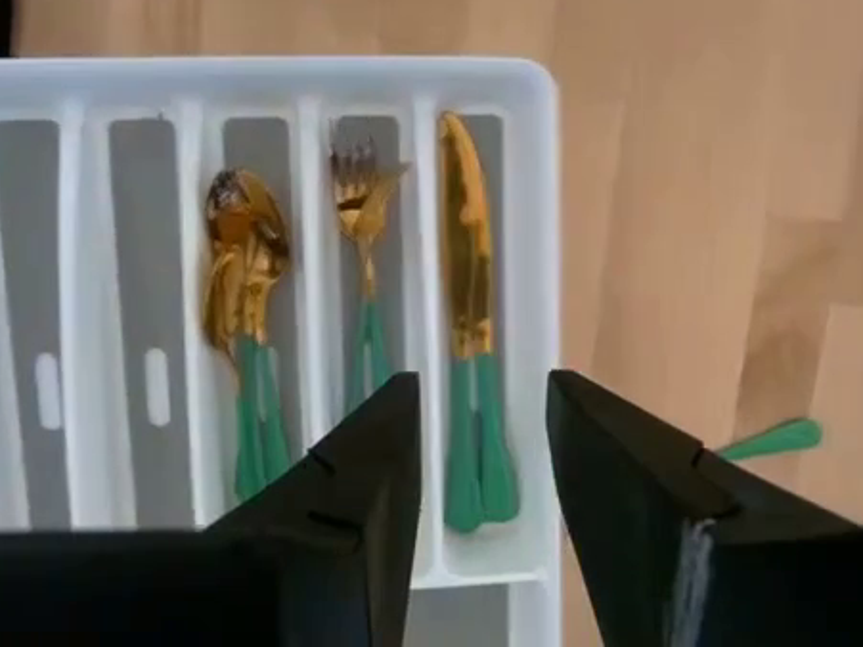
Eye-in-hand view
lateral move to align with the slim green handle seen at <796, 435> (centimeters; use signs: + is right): 21.5
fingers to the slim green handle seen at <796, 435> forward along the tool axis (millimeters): 231
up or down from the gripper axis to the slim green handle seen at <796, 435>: down
